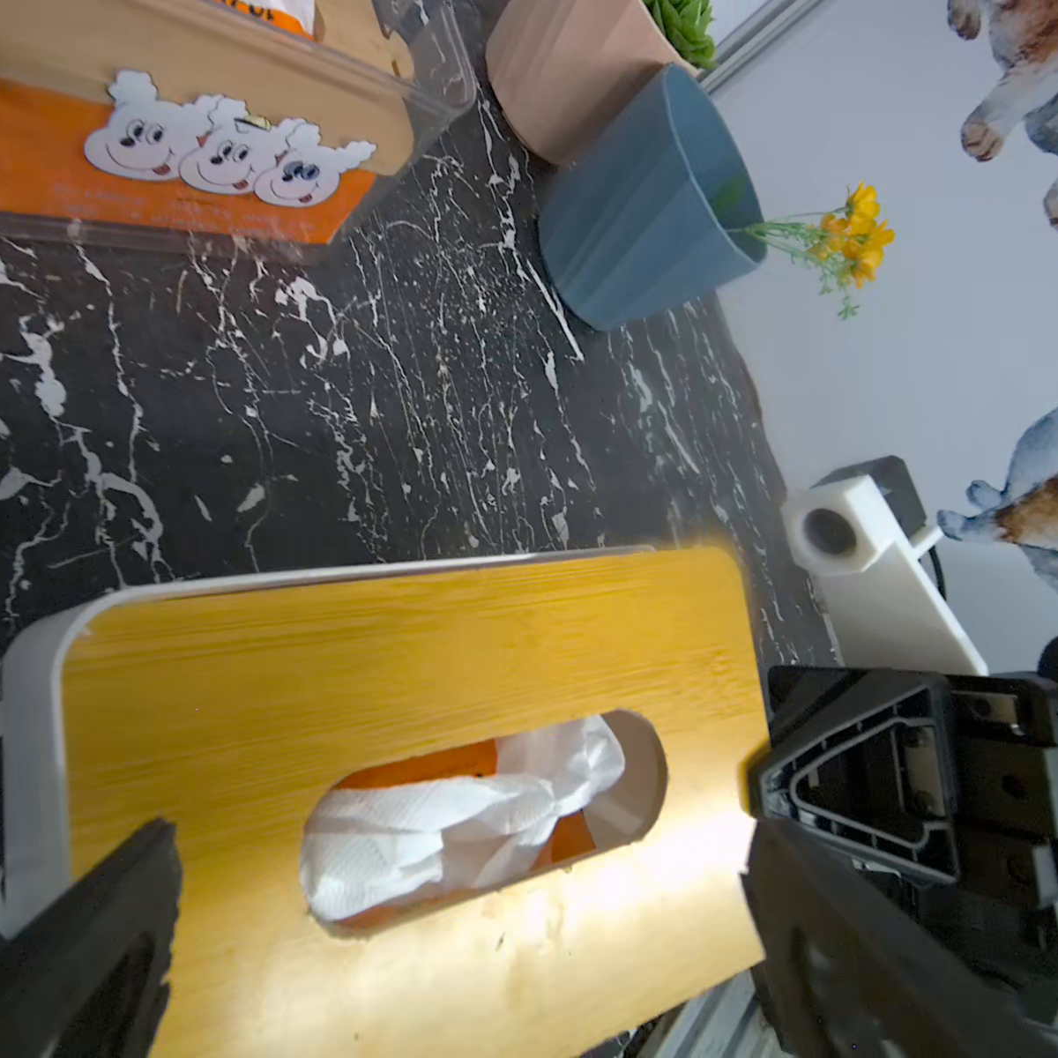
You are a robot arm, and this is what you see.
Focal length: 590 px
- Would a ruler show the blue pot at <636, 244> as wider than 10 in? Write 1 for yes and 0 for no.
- 0
